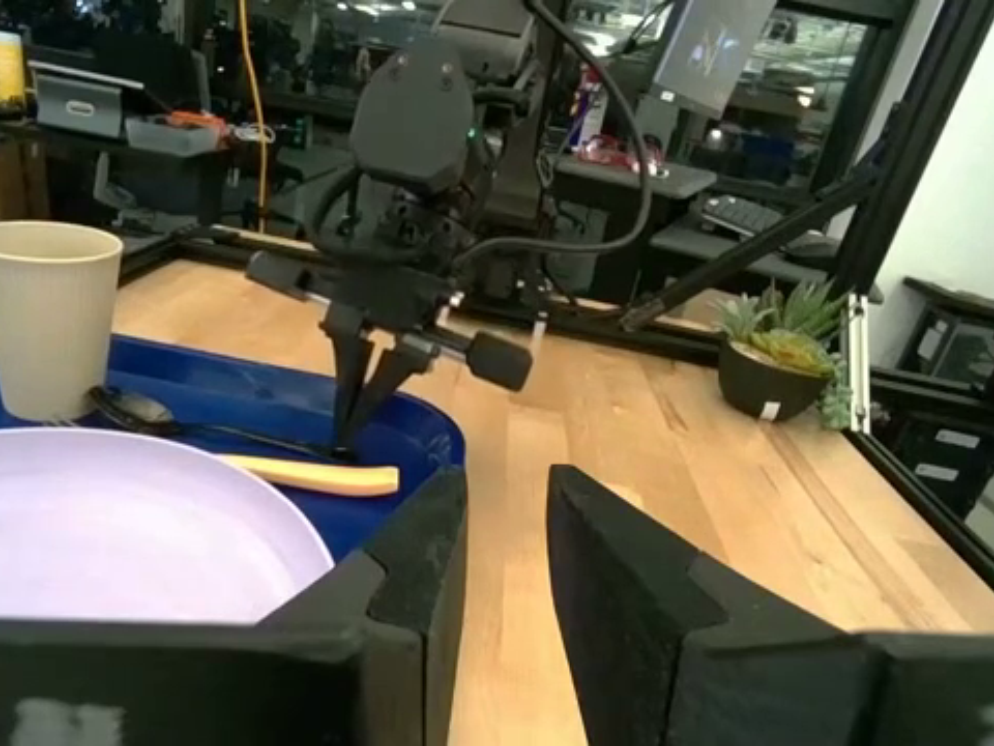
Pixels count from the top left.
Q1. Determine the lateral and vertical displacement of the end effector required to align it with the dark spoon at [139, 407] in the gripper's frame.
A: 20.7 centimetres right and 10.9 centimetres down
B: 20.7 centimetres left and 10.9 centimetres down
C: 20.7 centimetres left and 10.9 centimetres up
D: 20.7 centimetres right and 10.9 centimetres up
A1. B

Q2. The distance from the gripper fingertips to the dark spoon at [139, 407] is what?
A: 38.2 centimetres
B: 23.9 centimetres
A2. A

